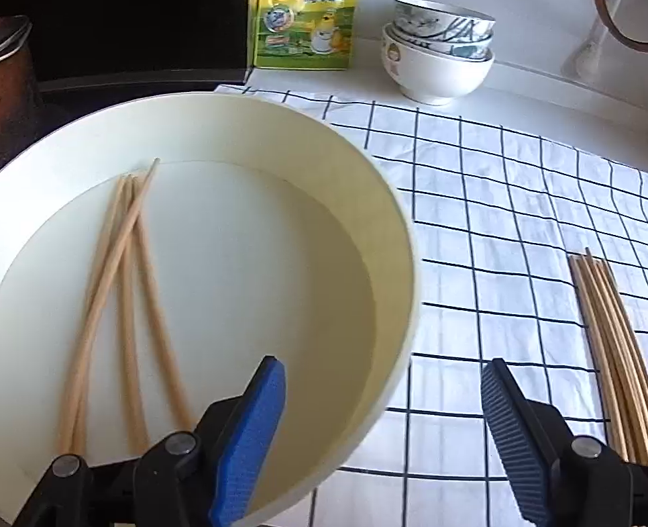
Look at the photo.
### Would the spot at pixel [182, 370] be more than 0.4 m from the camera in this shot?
nope

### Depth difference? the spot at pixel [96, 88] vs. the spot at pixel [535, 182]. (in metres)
roughly 0.086 m

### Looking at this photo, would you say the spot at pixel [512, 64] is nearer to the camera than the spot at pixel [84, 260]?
nope

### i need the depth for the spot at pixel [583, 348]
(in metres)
roughly 0.252 m

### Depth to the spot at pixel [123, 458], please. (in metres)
roughly 0.171 m

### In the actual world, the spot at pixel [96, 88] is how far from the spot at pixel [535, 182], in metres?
roughly 0.556 m

